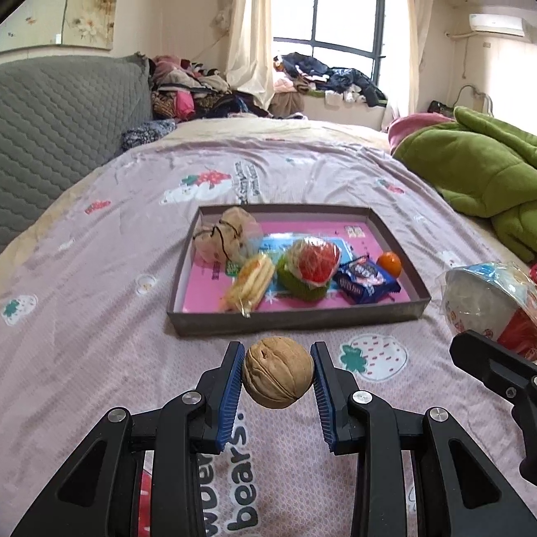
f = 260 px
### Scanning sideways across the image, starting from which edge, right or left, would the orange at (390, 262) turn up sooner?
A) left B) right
B

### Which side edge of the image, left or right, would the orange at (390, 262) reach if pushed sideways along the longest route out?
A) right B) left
B

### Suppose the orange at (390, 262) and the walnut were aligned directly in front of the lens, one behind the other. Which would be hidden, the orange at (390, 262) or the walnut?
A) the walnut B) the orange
B

